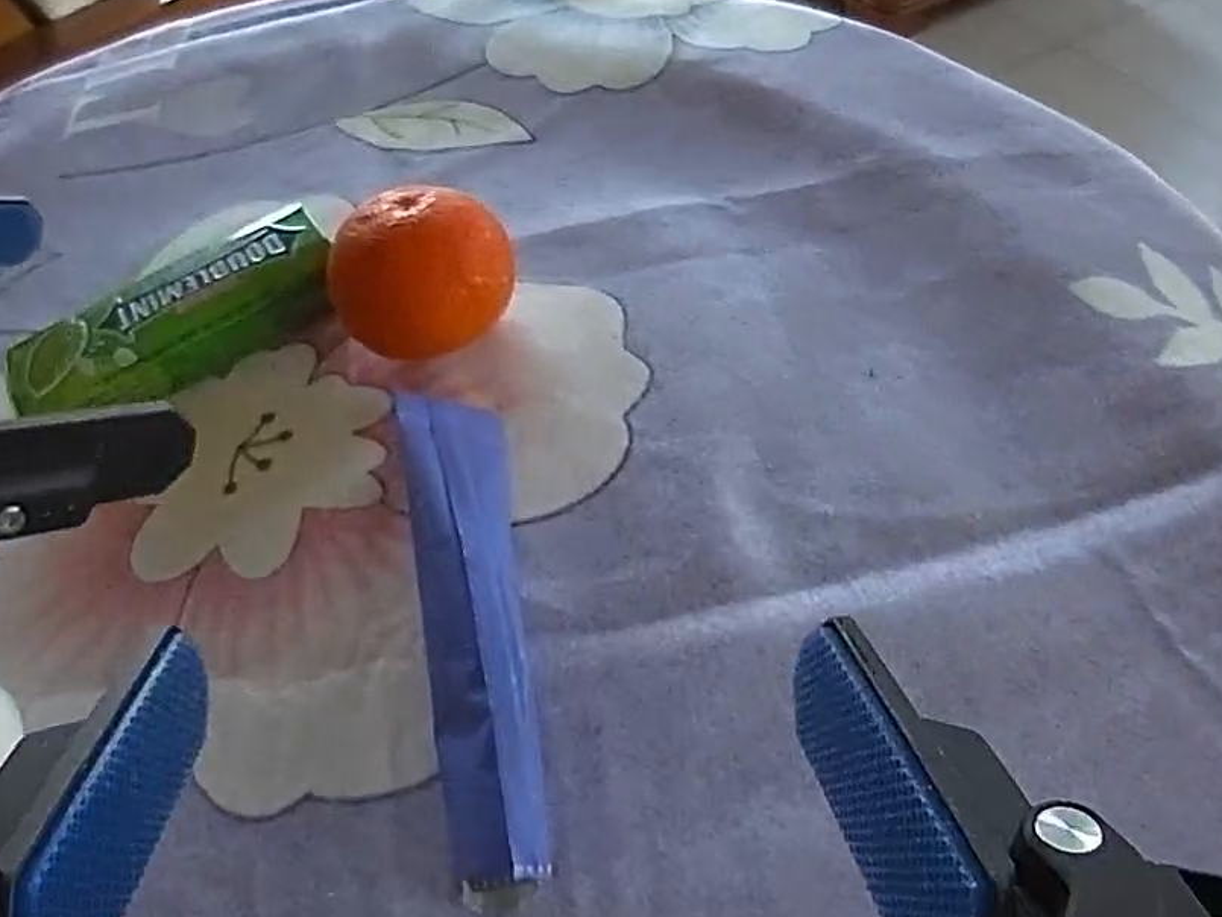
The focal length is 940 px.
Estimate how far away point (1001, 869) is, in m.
0.064
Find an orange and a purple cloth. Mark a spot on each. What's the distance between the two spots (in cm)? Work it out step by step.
Orange: pixel (421, 274), depth ≈ 17.4 cm
Purple cloth: pixel (859, 336), depth ≈ 17.6 cm
Gap across the image ≈ 8.7 cm
Depth gap = 17.6 − 17.4 = 0.2 cm
Straight-line distance = √(gap across the image² + depth gap²) = √(8.7² + 0.2²) = 8.7 cm
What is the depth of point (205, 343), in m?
0.191
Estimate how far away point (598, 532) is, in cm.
15.9
